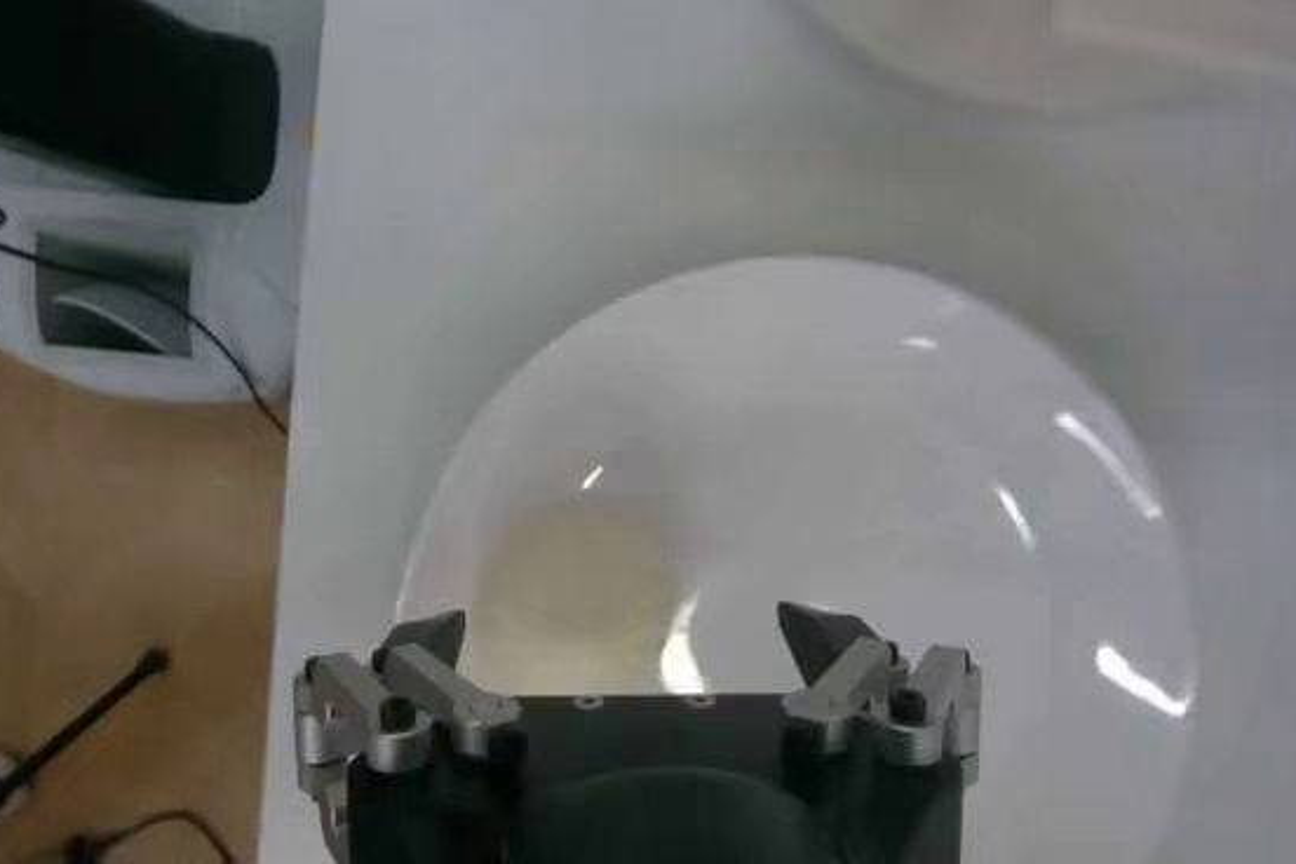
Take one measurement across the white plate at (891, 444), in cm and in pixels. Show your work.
Real span: about 28.3 cm
Opposite edges: (492, 404), (1193, 661)
Apparent span = sqrt((1193 - 492)^2 + (661 - 404)^2) = 747 px
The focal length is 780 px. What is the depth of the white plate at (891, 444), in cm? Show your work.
Distance = focal length * real span / apparent span = 780 * 28.3 / 747 = 29.6 cm
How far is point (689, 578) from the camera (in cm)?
31.9
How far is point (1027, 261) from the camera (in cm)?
31.6
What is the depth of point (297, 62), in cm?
80.4
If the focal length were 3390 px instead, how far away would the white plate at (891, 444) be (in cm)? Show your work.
Distance = focal length * real span / apparent span = 3390 * 28.3 / 747 = 128.4 cm
